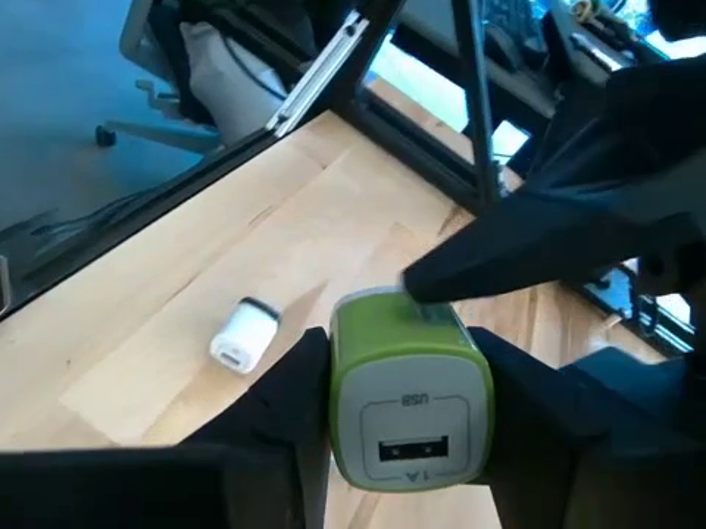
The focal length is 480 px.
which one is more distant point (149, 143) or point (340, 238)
It's point (149, 143).
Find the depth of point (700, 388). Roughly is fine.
About 12 cm.
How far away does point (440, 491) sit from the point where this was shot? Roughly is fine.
Point (440, 491) sits about 31 cm away.
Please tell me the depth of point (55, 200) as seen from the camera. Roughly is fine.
Depth: 129 cm.
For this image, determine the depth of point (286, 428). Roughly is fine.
Its depth is about 6 cm.
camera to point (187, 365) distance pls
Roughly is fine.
Point (187, 365) sits about 28 cm away.
